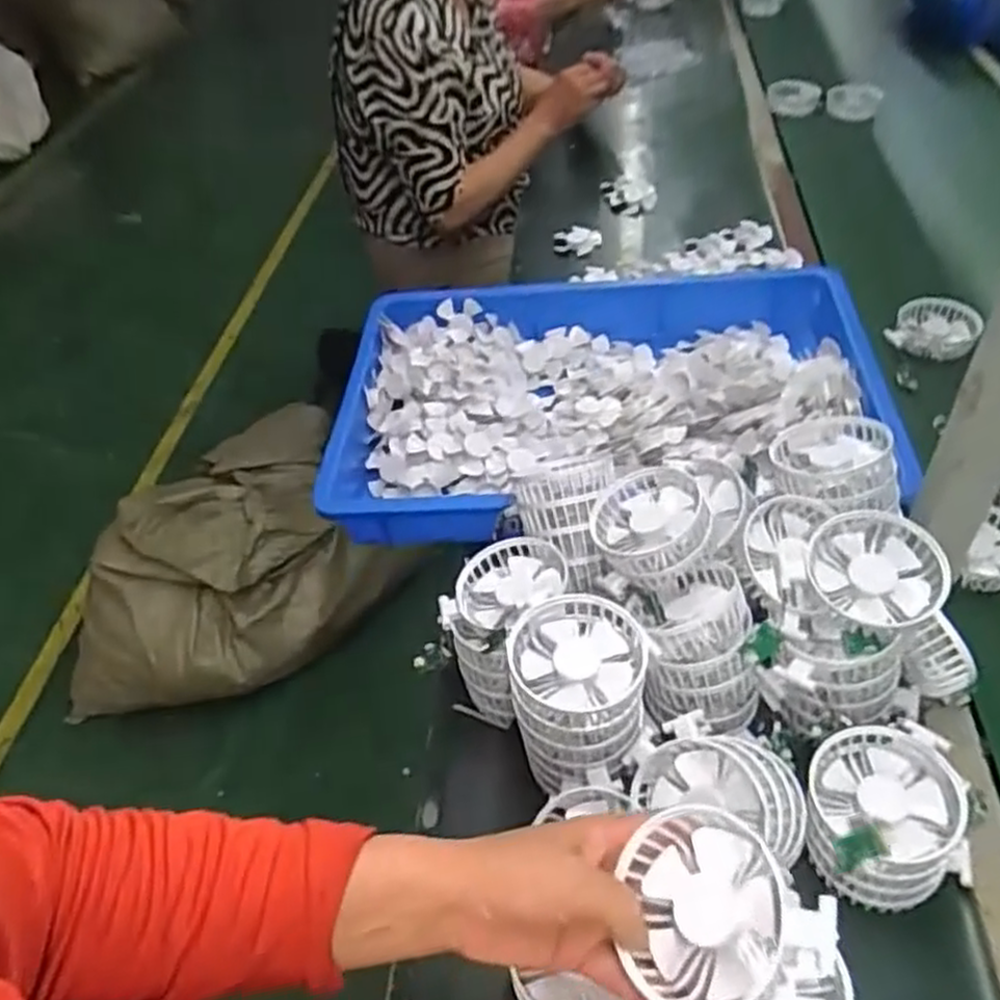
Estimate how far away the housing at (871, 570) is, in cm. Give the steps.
Edges: (807, 570), (951, 570)
Actual size ~ 10.2 cm
Size in pixels = 951 - 807 = 144 px
Focal length ~ 780 px
Depth = focal length * actual size / size in pixels = 780 * 10.2 / 144 = 55.2 cm
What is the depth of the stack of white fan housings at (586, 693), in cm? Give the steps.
Edges: (578, 592), (578, 786)
Actual size ~ 13.6 cm
Size in pixels = 786 - 592 = 194 px
Depth = focal length * actual size / size in pixels = 780 * 13.6 / 194 = 54.7 cm
